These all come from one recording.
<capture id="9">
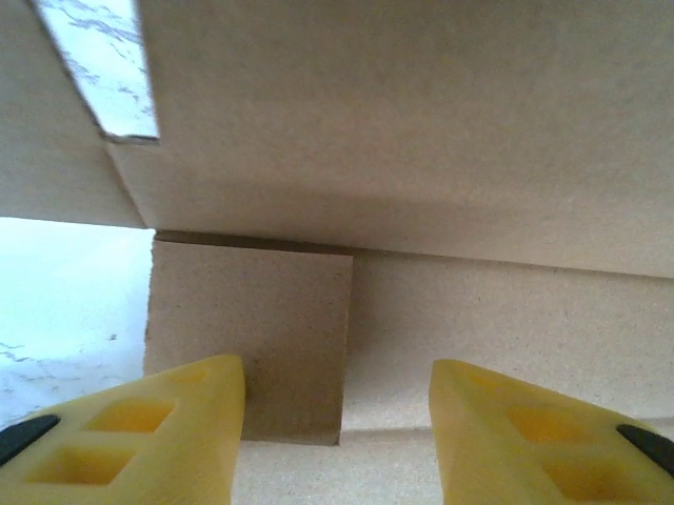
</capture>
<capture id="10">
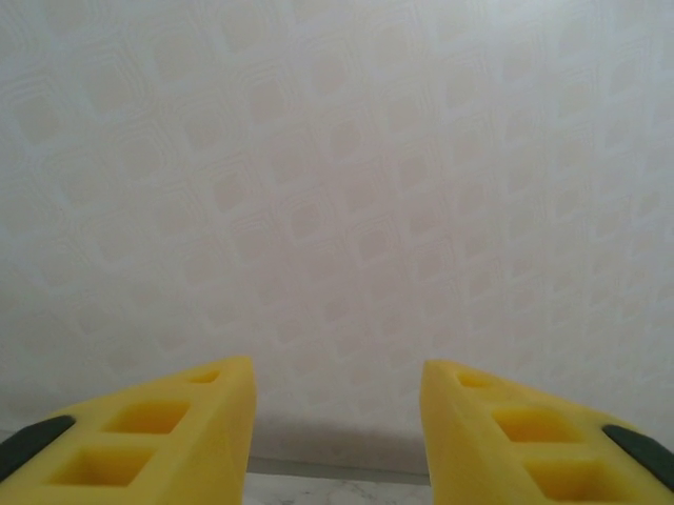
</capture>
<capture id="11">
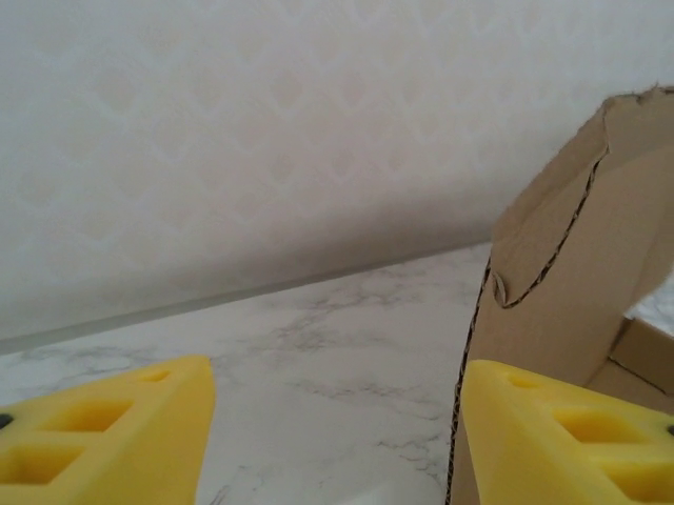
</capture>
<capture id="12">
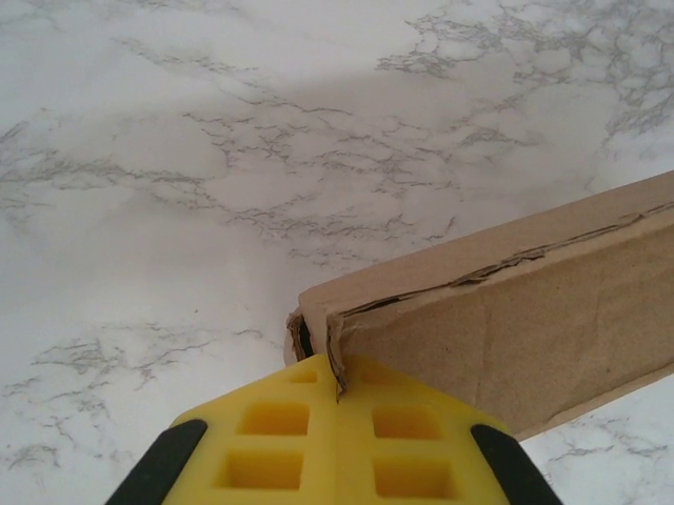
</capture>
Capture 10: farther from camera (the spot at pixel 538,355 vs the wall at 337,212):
The spot at pixel 538,355
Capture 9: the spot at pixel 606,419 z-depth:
6.5 cm
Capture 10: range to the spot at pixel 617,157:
37.5 cm
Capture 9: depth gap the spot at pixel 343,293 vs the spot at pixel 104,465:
4.5 cm
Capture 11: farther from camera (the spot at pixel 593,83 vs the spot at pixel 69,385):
The spot at pixel 593,83
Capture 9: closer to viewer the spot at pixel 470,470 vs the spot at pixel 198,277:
The spot at pixel 470,470
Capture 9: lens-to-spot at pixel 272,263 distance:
10.3 cm
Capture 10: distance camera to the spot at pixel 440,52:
29.6 cm
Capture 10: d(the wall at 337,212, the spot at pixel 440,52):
14.0 cm
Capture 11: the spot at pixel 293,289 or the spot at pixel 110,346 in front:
The spot at pixel 110,346
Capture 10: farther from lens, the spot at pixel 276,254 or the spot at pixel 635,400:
The spot at pixel 635,400
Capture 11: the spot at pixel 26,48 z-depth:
25.5 cm
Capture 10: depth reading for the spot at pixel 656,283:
47.4 cm
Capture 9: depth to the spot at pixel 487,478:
6.2 cm
